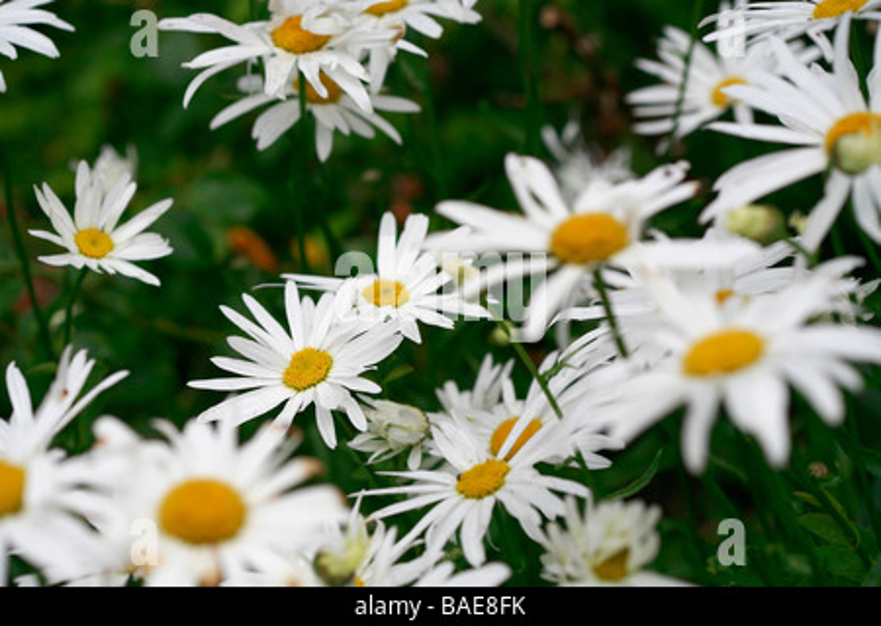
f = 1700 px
1. Which object lies further away from the lens, the white daisy flower at 558,231 or the green leaf at 825,529? Format: JSON
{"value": "green leaf"}
2. what depth is the surface at 390,261 at
I need it in cm. Format: JSON
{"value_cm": 55.3}
3. In the actual world, the white daisy flower at 558,231 is how far from the yellow disc floret at 202,511? I need it in cm. Format: JSON
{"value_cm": 11.2}
4. Need depth of the green stem at 609,312 from the camera. I need it in cm. Format: JSON
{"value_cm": 41.1}
5. From where this photo was taken, how far away is the yellow disc floret at 202,511? I need it in cm. Format: JSON
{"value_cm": 38.9}
6. Guess how far the surface at 455,507 is from the lens. I need it in cm. Format: JSON
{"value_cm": 48.2}
7. Distance of the surface at 173,460 from the lens? I need it in cm. Format: JSON
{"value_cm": 39.4}
